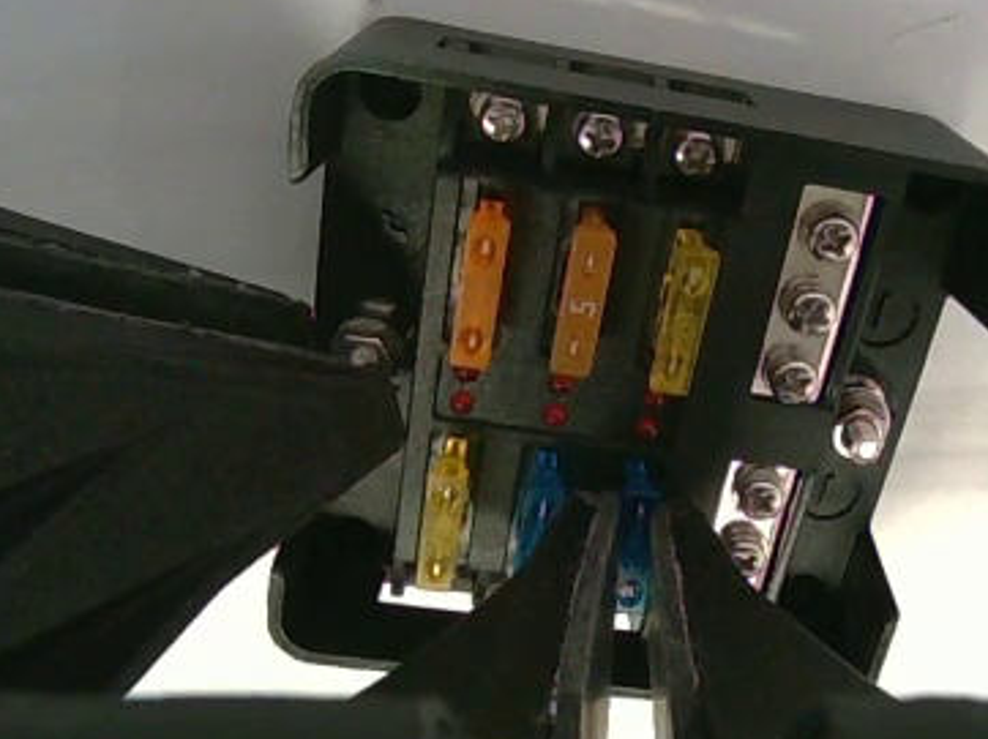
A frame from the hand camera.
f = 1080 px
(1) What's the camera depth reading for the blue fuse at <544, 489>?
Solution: 5.7 inches
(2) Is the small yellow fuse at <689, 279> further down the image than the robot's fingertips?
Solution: no
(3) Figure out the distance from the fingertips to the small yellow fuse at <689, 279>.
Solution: 1.4 inches
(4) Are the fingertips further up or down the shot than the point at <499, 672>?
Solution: up
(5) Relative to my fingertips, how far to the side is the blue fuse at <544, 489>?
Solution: left 0.3 inches
